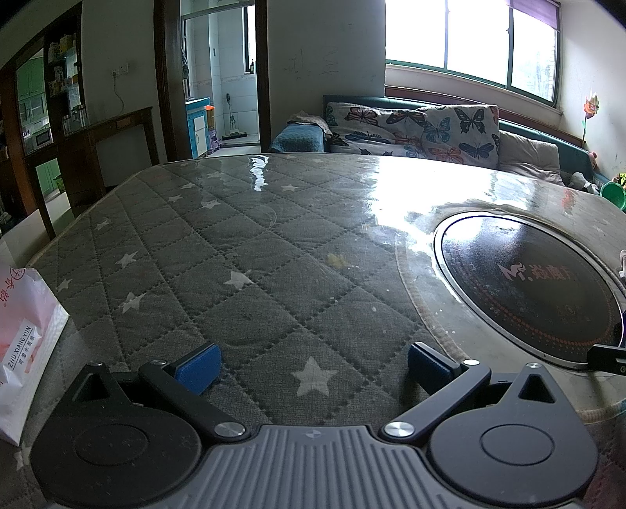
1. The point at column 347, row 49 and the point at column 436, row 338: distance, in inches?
78.1 inches
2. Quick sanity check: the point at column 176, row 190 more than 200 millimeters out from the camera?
yes
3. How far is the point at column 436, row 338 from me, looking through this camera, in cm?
16.8 centimeters
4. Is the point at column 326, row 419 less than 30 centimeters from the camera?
yes
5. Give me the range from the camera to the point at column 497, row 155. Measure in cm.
150.2 centimeters
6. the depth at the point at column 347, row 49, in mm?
1456 millimeters
